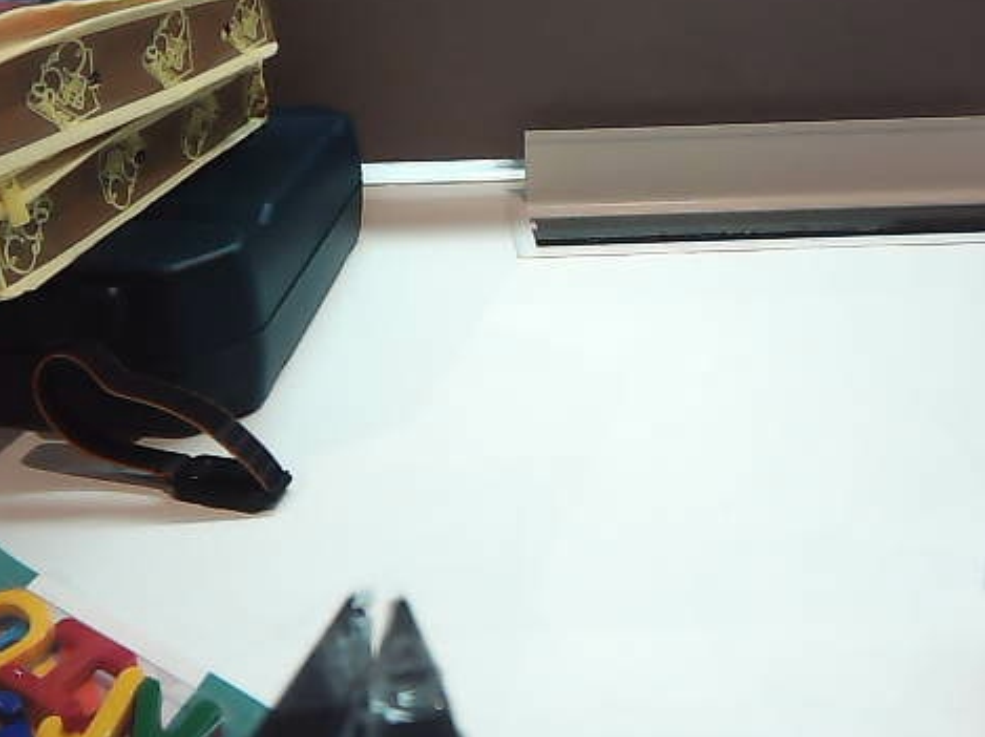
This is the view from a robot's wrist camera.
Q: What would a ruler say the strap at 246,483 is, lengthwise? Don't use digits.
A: Twelve centimetres.
